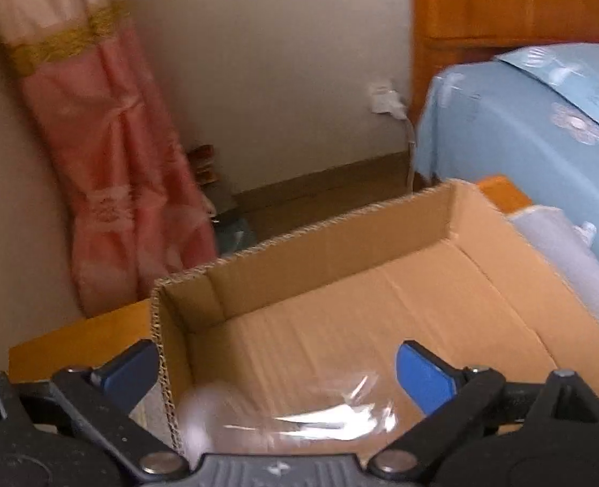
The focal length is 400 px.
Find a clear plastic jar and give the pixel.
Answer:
(283,421)

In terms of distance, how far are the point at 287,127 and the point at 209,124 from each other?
22.5 cm

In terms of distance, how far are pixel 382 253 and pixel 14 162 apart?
56.7 centimetres

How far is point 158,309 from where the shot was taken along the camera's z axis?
23.5 cm

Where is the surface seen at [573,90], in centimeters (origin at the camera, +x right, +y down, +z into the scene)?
(64.8, -35.9, 72.6)

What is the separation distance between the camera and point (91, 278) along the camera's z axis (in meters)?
0.640

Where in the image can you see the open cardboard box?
[369, 298]

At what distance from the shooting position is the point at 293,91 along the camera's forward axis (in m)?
1.037

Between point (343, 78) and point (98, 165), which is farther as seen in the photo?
point (343, 78)

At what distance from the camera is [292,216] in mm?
1218

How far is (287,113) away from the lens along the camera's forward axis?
1.075m

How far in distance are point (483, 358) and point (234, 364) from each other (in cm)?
17.5

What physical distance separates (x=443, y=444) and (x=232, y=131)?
3.492 feet

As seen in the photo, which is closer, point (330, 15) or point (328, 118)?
point (330, 15)

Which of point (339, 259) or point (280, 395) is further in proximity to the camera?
point (339, 259)

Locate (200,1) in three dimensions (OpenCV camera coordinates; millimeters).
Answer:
(-226, -570, 792)

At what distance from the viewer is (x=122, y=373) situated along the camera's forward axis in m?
0.104

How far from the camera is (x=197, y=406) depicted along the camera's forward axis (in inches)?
9.39

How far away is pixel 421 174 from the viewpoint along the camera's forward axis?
105.8cm
